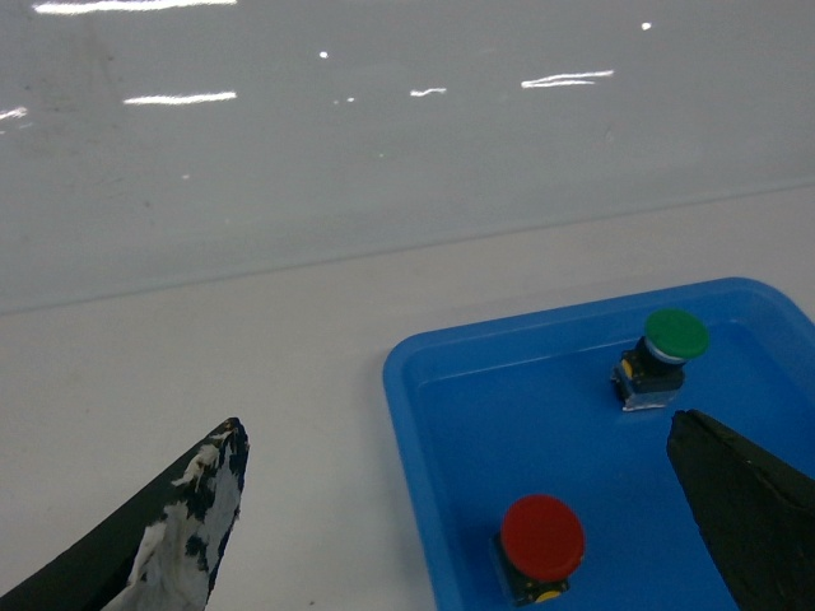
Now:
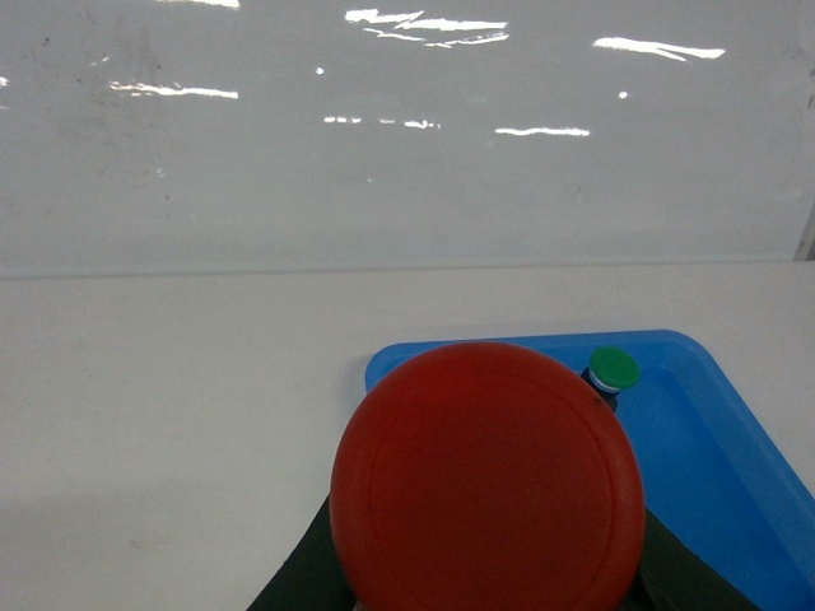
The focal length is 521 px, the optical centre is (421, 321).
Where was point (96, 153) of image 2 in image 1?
[64, 168]
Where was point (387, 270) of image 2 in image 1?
[401, 252]
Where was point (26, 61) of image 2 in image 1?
out of view
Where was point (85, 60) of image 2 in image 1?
[30, 64]
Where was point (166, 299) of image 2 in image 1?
[163, 317]
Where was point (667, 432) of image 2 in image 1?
[750, 399]
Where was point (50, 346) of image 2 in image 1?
[45, 384]
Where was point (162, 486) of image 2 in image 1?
hidden
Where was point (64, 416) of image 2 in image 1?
[62, 460]
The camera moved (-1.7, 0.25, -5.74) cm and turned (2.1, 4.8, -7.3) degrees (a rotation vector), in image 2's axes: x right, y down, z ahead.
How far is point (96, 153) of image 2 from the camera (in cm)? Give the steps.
Same point in image 1: (64, 168)
Lens distortion: small
Corrected for the turn = (64, 168) rotated by (-2.1, -4.8, 7.3) degrees = (24, 131)
Parallax in x = 24 − 96 = -72 px
Pixels from centre = 24 − 421 = -397 px
Depth = (focal length × move right − pixels from centre × move ahead) ÷ parallax = (521 × (-1.7) − (-397) × (-5.74)) ÷ (-72) = (-885.7 − 2278.78) ÷ (-72) = -3164.48 ÷ (-72) = 44.0 cm
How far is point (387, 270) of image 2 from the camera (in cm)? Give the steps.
Same point in image 1: (401, 252)
Lens distortion: small
Corrected for the turn = (401, 252) rotated by (-2.1, -4.8, 7.3) degrees = (365, 266)
Parallax in x = 365 − 387 = -22 px
Pixels from centre = 365 − 421 = -56 px
Depth = (focal length × move right − pixels from centre × move ahead) ÷ parallax = (521 × (-1.7) − (-56) × (-5.74)) ÷ (-22) = (-885.7 − 321.44) ÷ (-22) = -1207.14 ÷ (-22) = 54.9 cm
